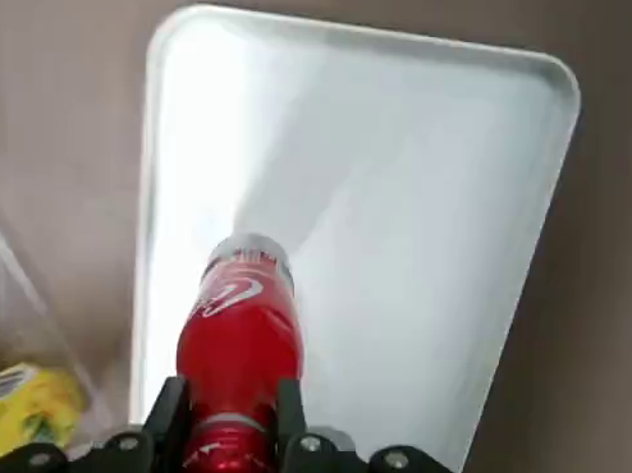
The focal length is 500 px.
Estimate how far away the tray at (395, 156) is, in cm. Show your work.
True size ≈ 27.2 cm
Opposite edges: (141, 205), (528, 266)
Size in pixels = √((528 − 141)² + (266 − 205)²) = 392 px
Distance from the camera = focal length × true size ÷ size in pixels = 500 × 27.2 ÷ 392 = 34.7 cm
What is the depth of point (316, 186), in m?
0.328
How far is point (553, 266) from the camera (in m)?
0.348
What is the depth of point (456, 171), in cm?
32.6
